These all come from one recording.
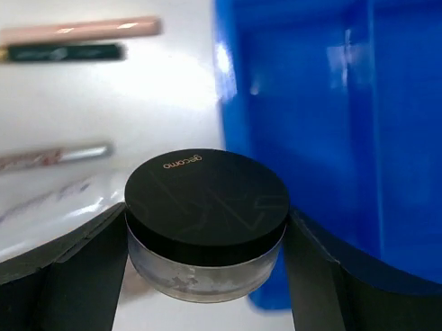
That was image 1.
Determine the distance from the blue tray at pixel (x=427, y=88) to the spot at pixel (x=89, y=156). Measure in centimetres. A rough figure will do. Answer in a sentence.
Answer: It's about 27 cm.
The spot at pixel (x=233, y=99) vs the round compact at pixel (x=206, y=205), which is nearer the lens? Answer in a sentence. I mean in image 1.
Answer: The round compact at pixel (x=206, y=205) is closer.
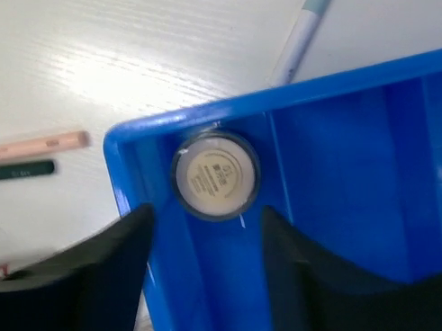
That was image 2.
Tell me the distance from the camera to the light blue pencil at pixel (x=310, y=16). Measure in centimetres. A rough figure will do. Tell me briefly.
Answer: Around 24 cm.
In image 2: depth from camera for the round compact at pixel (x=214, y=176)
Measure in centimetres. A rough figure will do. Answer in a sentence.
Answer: I'd estimate 24 cm.
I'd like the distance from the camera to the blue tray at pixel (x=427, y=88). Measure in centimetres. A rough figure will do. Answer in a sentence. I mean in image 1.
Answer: The blue tray at pixel (x=427, y=88) sits about 27 cm away.
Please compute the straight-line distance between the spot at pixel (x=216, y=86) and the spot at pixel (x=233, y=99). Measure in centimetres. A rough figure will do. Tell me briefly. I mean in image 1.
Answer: About 8 cm apart.
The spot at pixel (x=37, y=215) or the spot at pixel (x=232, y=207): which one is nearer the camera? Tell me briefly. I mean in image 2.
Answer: The spot at pixel (x=232, y=207).
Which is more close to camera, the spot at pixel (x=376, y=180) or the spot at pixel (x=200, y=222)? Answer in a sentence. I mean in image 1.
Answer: The spot at pixel (x=200, y=222) is closest.
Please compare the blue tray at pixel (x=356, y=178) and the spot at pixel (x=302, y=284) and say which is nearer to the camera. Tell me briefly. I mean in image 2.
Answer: Should be the spot at pixel (x=302, y=284).
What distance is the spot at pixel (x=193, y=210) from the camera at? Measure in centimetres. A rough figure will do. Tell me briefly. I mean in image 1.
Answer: Maybe 12 cm.
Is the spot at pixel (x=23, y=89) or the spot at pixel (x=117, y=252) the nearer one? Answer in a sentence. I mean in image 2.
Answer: That's the spot at pixel (x=117, y=252).
